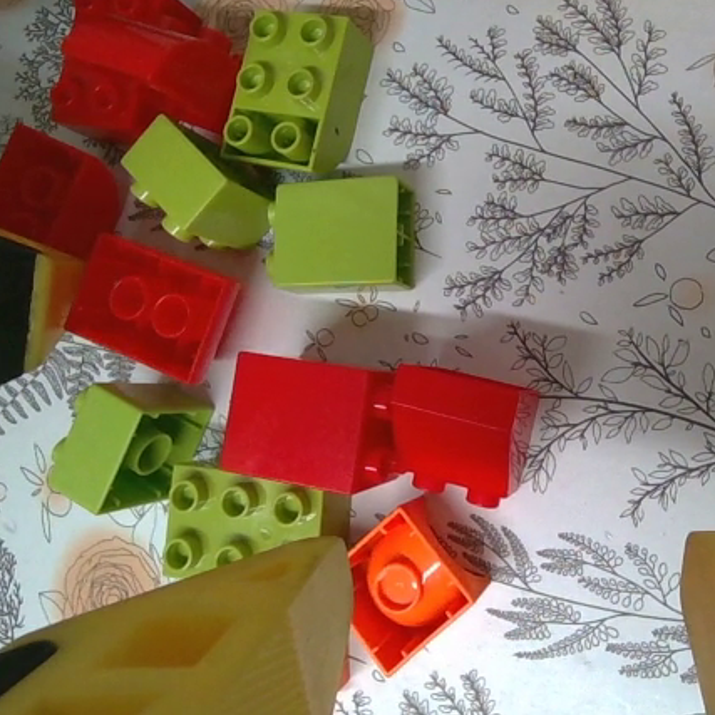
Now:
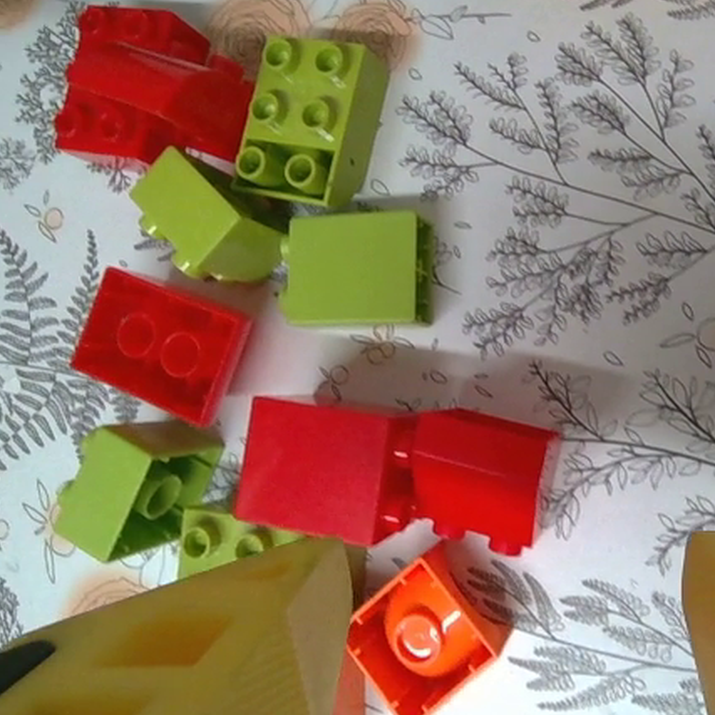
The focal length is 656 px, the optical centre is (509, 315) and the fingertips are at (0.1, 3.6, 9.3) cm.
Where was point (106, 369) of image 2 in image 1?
[98, 330]
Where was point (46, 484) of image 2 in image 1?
[42, 447]
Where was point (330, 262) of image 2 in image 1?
[316, 227]
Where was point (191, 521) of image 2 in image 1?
[180, 476]
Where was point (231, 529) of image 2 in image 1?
[219, 483]
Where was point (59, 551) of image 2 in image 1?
[55, 512]
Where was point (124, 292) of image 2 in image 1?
[118, 256]
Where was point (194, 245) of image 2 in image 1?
[183, 209]
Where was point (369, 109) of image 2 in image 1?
[353, 81]
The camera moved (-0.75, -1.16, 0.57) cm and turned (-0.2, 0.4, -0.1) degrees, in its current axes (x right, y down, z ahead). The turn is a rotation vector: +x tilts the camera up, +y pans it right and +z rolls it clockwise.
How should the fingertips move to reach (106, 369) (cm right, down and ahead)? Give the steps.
Same point in image 1: (98, 330)
Lens distortion: small
Corrected for the turn = (98, 330) rotated by (0.2, -0.4, 0.1) degrees = (92, 327)
Disparity in y = 327 - 369 = -42 px
Pixels from centre = 327 - 315 = 12 px
Depth = (focal length · move down - pixels from centre · move ahead) / disparity = (656 · (-1.16) - 12 · 0.57) / (-42) = (-760.96 - 6.84) / (-42) = -767.8 / (-42) = 18.3 cm
Right of the camera ≈ -11.4 cm
Down from the camera ≈ 1.5 cm
From the fingertips = (right, down, depth) - fingertips = (-11.4, 1.5, 18.3) - (0.1, 3.6, 9.3) = (-11.5, -2.1, 9.0) cm
Between the fingers? no
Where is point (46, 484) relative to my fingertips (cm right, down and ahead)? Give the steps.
Same point in image 1: (42, 447)
Lens distortion: small
Corrected for the turn = (42, 447) rotated by (0.2, -0.4, 0.1) degrees = (35, 444)
Disparity in y = 444 - 484 = -40 px
Pixels from centre = 444 - 315 = 129 px
Depth = (focal length · move down - pixels from centre · move ahead) / disparity = (656 · (-1.16) - 129 · 0.57) / (-40) = (-760.96 - 73.53) / (-40) = -834.49 / (-40) = 20.9 cm
Right of the camera ≈ -15.0 cm
Down from the camera ≈ 5.5 cm
From the fingertips = (right, down, depth) - fingertips = (-15.0, 5.5, 20.9) - (0.1, 3.6, 9.3) = (-15.1, 1.9, 11.6) cm
Between the fingers? no
